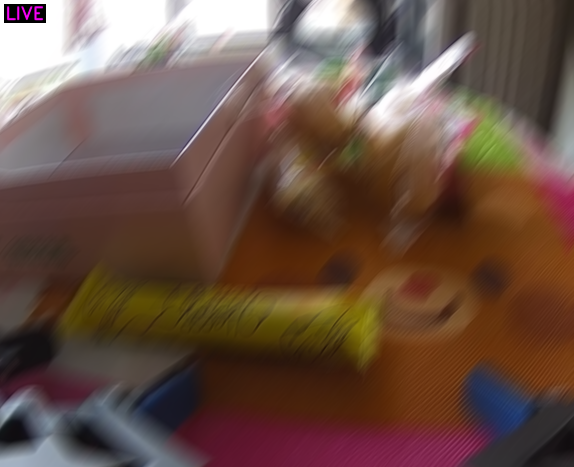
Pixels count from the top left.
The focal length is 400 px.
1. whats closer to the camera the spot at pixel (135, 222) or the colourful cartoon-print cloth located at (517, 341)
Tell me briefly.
Looks like the colourful cartoon-print cloth located at (517, 341).
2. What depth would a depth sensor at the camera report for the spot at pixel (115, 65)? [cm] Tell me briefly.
It's roughly 260.3 cm from the lens.
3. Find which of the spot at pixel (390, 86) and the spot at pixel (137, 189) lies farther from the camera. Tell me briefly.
The spot at pixel (390, 86) lies farther out.
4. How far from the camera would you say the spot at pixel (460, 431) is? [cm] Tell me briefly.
It's about 12.2 cm away.
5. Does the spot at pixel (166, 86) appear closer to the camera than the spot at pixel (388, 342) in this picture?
No.
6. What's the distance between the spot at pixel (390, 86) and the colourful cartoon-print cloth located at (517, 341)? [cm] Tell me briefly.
The distance is about 14.2 cm.
